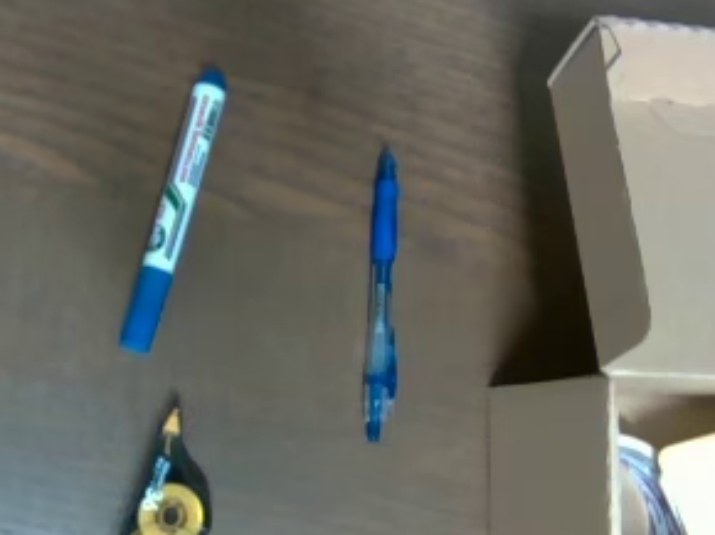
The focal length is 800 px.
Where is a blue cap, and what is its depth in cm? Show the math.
Position in the image: (149, 297)
Endpoints: (134, 348), (157, 270)
Apparent span = √((157 - 134)² + (348 - 270)²) = 81 px
True span ≈ 3.7 cm
Depth = focal length · true span / apparent span = 800 · 3.7 / 81 = 36.5 cm
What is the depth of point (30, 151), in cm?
37.8
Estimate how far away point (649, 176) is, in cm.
32.6
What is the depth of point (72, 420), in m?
0.369
